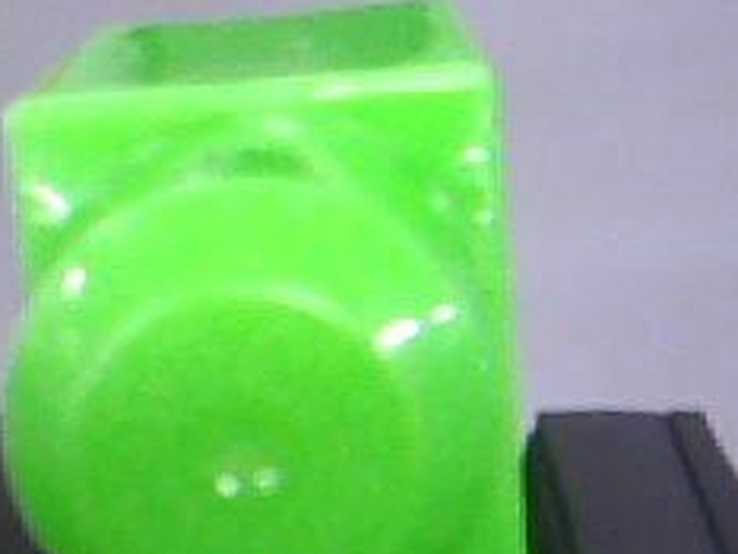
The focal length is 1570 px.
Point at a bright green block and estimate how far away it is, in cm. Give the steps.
Position in the image: (261, 403)
Opposite edges: (13, 481), (518, 440)
Size in the image = sqrt((518 - 13)^2 + (481 - 440)^2) = 507 px
Actual size: about 3.0 cm
Depth = focal length * actual size / size in the image = 1570 * 3.0 / 507 = 9.3 cm
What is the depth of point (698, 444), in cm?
10.8
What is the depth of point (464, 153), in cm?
10.5
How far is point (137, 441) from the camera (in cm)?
8.8
